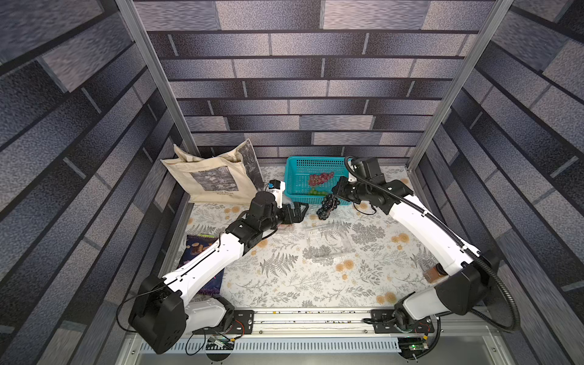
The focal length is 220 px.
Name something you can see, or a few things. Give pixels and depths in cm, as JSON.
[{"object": "beige canvas tote bag", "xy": [235, 176], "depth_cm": 94.9}]
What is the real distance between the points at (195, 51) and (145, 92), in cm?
23.9
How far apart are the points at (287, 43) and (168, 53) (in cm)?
44.8
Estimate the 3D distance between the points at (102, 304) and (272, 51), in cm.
99.5
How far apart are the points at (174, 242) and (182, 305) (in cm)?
68.2
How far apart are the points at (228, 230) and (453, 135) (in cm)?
98.9
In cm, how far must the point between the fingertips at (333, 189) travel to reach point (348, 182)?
10.3
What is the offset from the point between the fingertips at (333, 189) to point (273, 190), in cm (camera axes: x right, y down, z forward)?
-20.8, 0.2, -9.1
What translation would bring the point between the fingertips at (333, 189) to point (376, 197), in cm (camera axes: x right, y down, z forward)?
6.4, 1.6, -25.2
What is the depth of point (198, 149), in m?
1.198
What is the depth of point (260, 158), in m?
1.244
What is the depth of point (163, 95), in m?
0.919
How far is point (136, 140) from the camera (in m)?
0.772
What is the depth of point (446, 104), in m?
0.962
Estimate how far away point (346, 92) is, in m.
0.962
